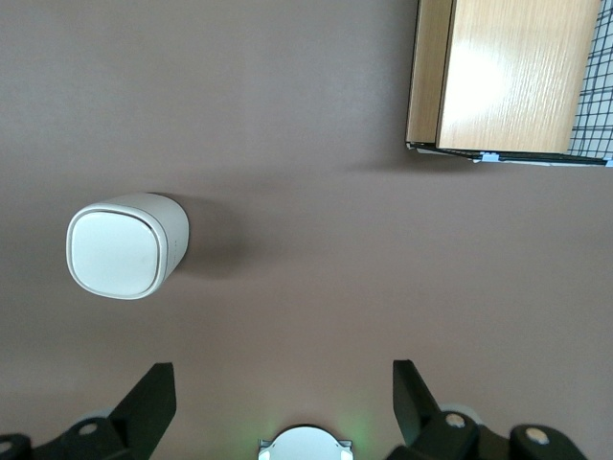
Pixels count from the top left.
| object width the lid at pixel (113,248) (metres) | 0.121 |
